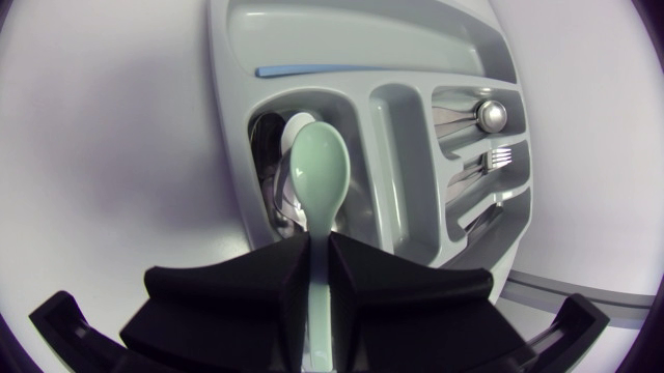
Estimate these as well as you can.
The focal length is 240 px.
Looking through the camera, pixel column 492, row 296 is about 32.1 cm away.
The camera's distance to the pale green spoon at column 316, row 171 comes out to 9.4 cm.
From the viewpoint of this photo, the drawer tray at column 233, row 136 is 10.2 cm away.
The 3D distance between the pale green spoon at column 316, row 171 and the drawer tray at column 233, row 136 comes to 4.2 cm.
The distance from the fork at column 498, row 159 to pixel column 343, row 79 is 25.8 cm.
distance from pixel column 211, row 241 to pixel column 372, row 231 is roughly 9.7 cm
The estimated depth of pixel column 440, row 226 from the camera is 14.9 cm.
The camera sees the fork at column 498, row 159 at a depth of 24.8 cm.
